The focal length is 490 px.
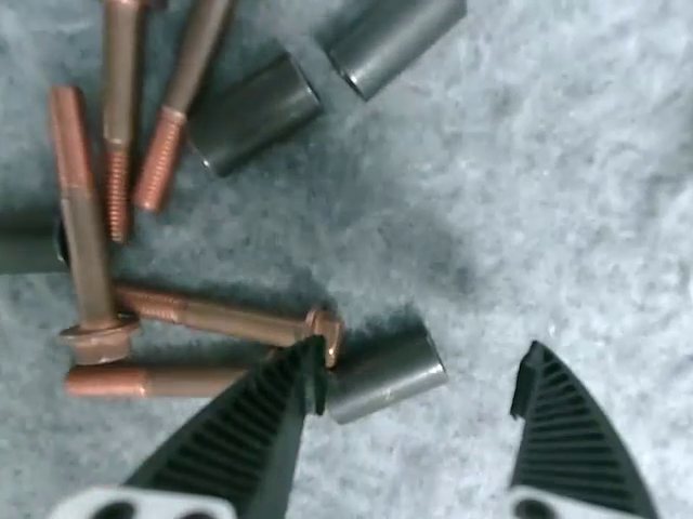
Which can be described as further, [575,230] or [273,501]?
[575,230]

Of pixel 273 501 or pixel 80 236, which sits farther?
pixel 80 236

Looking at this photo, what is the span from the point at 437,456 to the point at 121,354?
0.312ft

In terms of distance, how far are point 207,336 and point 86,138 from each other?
0.06m

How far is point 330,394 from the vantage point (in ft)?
0.45

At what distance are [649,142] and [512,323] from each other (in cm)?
6.1

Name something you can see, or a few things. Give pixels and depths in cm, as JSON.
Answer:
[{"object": "short sleeve", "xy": [384, 373], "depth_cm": 13.4}]

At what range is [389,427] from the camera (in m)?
0.15

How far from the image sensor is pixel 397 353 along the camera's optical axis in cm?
13.5

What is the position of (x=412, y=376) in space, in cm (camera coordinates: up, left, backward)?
(-3.2, -1.4, -13.4)

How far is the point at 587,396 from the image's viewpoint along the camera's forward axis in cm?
9.8

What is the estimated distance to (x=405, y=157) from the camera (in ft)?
0.44

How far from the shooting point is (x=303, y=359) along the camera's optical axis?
110 mm

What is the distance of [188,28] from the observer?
12.4 centimetres

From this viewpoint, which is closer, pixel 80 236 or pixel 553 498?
pixel 553 498

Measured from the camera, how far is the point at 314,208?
138mm

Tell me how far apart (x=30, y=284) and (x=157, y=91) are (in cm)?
6.9

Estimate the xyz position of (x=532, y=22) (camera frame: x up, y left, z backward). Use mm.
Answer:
(62, -45, -128)
